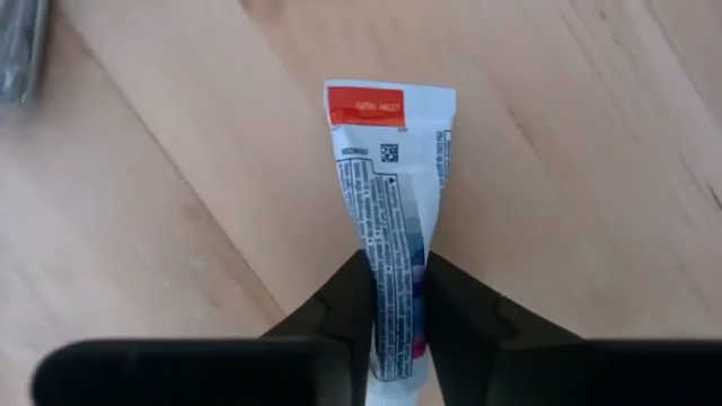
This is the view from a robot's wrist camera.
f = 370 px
Query: Could you check which is nearer to the camera, the point at (179, 190) or the small white toothpaste tube at (388, 193)?
Result: the small white toothpaste tube at (388, 193)
Query: distance camera the point at (546, 42)
(in m) A rough figure will do.
Result: approx. 0.10 m
Query: How far back from the lens is the point at (496, 219), in m? A rough figure will do.
Result: approx. 0.11 m
Query: Is the point at (658, 143) less than 0.05 m out from the lens? Write 1 for yes and 0 for no.
Result: 0
Query: Estimate the camera's range to the point at (359, 209). (in m) A rough figure will do.
Result: approx. 0.09 m
Query: Quick one: depth of the point at (55, 93), in m? A rough figure will do.
Result: approx. 0.11 m
Query: How far from the camera would you say the point at (423, 159) is, in m? A rough figure will do.
Result: approx. 0.10 m
Query: Quick check: how far is the point at (55, 93) from the small white toothpaste tube at (388, 193), in m? A rough figure will do.
Result: approx. 0.11 m
